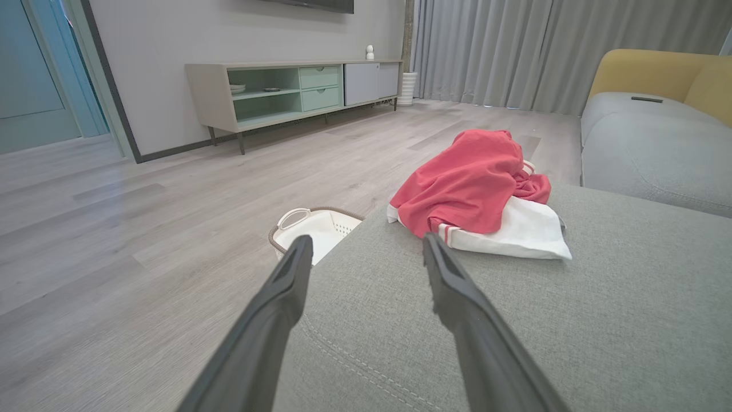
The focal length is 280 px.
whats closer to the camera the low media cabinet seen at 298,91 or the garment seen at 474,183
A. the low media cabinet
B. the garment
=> B.
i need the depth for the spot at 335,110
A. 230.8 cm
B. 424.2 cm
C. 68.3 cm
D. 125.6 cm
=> A.
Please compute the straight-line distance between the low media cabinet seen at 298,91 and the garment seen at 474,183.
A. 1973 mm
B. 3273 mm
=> A.
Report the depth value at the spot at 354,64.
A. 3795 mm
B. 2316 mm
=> B.
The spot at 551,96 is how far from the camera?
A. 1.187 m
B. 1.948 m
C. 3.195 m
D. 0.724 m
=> C.
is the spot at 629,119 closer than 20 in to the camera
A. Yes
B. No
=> B.
